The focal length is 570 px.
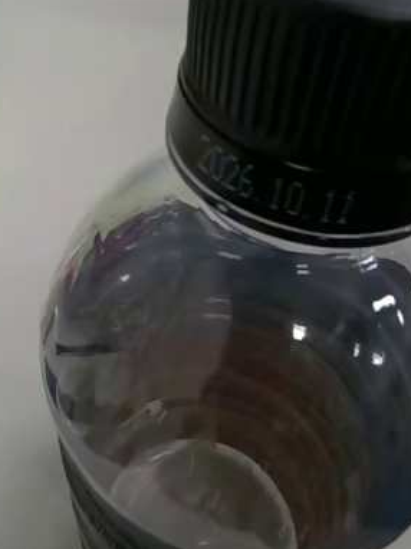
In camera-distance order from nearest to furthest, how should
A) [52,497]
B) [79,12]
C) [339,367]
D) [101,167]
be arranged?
[339,367], [52,497], [101,167], [79,12]

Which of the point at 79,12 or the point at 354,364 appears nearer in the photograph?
the point at 354,364

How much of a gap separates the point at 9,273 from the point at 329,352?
0.679 ft

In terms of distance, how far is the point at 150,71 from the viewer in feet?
1.190

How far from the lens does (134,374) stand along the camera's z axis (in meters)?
0.077

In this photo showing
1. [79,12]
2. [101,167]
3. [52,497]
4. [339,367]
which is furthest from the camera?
[79,12]

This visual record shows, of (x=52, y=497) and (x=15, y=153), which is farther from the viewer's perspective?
(x=15, y=153)

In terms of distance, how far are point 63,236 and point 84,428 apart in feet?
0.645

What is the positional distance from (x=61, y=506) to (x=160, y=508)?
0.130 m

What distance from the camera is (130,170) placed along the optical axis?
11.72 inches

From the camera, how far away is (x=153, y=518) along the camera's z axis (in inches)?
3.16

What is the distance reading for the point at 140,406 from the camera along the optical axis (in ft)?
0.255

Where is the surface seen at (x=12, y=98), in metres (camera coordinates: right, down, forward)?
(-0.121, -0.110, 0.336)

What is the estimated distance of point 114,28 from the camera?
15.68 inches

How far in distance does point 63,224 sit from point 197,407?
0.694 feet

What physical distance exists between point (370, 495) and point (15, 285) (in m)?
0.200

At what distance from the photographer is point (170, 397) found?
0.076 metres

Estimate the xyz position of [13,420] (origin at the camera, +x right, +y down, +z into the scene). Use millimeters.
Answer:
(-71, 54, 210)

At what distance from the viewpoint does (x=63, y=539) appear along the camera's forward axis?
0.616 feet

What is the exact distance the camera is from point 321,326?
7.2 cm

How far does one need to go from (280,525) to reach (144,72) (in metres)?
0.331

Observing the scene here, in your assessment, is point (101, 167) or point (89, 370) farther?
point (101, 167)

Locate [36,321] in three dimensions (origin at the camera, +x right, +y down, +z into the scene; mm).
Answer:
(-71, 20, 237)
